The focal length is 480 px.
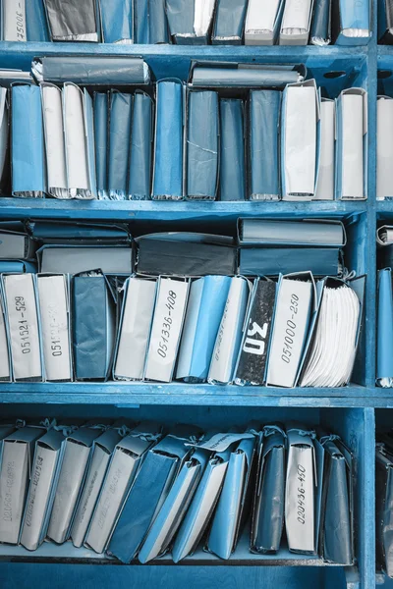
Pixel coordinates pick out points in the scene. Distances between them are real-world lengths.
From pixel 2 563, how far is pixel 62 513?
0.51 meters

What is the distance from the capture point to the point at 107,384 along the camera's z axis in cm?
117

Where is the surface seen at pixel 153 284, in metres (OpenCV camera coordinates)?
(-0.10, -0.03, 1.19)

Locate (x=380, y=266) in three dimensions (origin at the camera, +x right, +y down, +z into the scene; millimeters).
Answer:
(508, -77, 1336)

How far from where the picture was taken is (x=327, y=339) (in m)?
1.14

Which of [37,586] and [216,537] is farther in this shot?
[37,586]

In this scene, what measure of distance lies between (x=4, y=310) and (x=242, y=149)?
70 centimetres

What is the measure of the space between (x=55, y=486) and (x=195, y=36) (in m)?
1.16

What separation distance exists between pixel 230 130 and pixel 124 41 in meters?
0.33

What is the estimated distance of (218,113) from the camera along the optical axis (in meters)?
1.19

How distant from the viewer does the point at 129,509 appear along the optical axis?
3.85 ft

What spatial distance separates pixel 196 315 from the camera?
3.87 feet

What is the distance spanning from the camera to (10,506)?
1215 mm

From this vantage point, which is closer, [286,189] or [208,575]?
[286,189]

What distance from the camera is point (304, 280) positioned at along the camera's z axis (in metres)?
1.18

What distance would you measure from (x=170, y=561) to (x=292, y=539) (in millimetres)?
305

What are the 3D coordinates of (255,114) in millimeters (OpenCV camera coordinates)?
(142, -431, 1159)

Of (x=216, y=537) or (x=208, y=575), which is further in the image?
(x=208, y=575)

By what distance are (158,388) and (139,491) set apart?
0.82 feet

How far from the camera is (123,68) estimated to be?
3.77ft

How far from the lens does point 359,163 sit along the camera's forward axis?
116 cm
